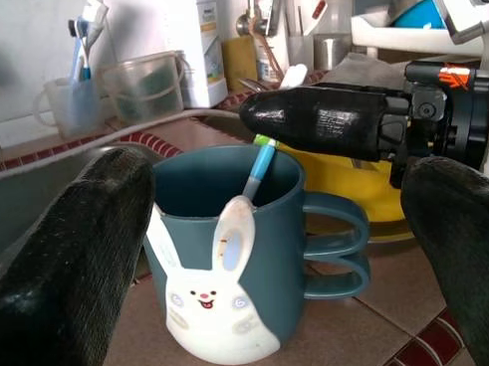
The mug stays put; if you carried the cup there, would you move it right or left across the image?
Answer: right
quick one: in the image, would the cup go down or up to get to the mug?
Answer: down
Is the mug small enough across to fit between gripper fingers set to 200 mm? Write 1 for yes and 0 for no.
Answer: 1
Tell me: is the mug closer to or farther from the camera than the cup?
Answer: closer
